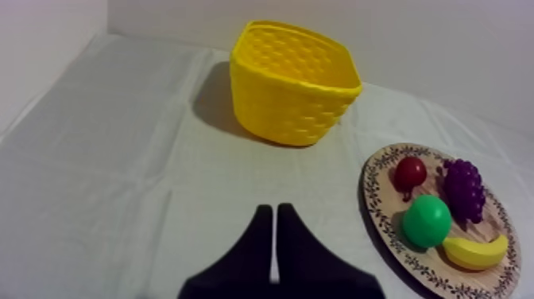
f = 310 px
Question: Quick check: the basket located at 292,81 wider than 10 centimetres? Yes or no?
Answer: yes

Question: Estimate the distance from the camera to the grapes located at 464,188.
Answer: approximately 40.7 centimetres

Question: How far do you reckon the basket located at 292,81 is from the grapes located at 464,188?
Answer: approximately 31.5 centimetres

